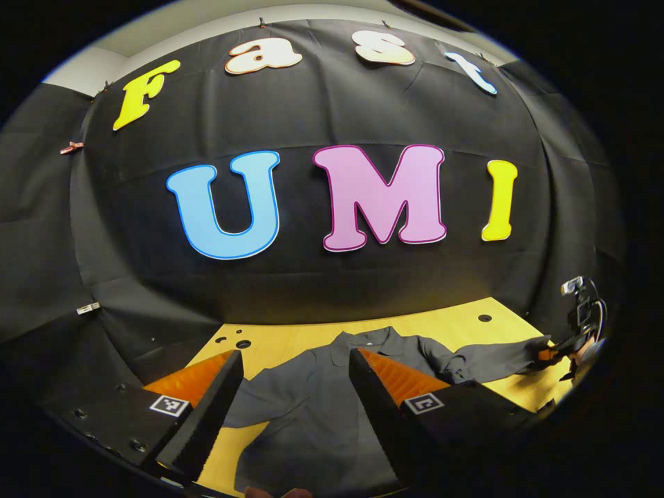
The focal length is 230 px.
Prompt: Give me the range from the camera to the spot at <218, 337>.
Response: Approximately 65.1 centimeters.

Prompt: For this image, determine the depth of the wooden table located at <447, 326>.
Response: Approximately 64.7 centimeters.

